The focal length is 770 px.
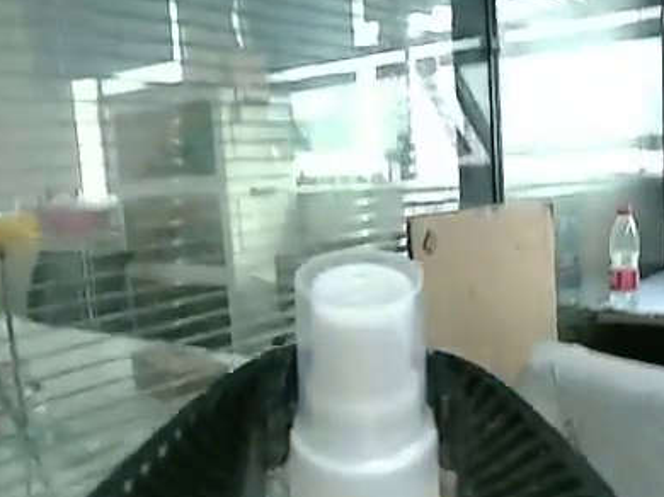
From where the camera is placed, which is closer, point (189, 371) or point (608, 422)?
point (608, 422)

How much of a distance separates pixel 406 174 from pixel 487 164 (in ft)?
0.68

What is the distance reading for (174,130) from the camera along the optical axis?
31.74 inches

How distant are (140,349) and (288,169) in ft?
0.91

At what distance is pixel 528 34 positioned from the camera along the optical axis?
1339 mm

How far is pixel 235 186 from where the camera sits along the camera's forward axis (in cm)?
86.2

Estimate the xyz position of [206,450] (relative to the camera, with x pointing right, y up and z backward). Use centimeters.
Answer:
(-1.7, -2.7, -10.5)

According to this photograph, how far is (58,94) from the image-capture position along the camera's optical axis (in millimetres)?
717

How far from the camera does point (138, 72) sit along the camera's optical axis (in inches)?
30.61

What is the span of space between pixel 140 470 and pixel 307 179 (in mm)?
845

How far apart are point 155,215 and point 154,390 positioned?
0.18 meters

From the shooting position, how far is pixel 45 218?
709mm

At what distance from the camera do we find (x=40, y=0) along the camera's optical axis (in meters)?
0.71

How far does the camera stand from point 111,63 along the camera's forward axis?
0.76 metres

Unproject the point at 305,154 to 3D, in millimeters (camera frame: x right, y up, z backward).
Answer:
(-32, 115, -939)

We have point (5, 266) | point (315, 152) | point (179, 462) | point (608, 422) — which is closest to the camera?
point (179, 462)

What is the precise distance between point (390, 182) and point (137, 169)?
1.263 feet

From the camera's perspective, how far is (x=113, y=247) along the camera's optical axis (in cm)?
75.6

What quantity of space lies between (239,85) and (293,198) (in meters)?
0.14

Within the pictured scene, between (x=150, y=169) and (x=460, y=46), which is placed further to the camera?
(x=460, y=46)

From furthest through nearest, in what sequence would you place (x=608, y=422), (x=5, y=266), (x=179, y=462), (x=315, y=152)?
(x=315, y=152) > (x=5, y=266) > (x=608, y=422) > (x=179, y=462)

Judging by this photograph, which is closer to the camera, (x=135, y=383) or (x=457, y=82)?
(x=135, y=383)

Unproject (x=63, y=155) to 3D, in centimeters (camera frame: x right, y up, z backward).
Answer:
(-24.3, 8.4, -72.3)
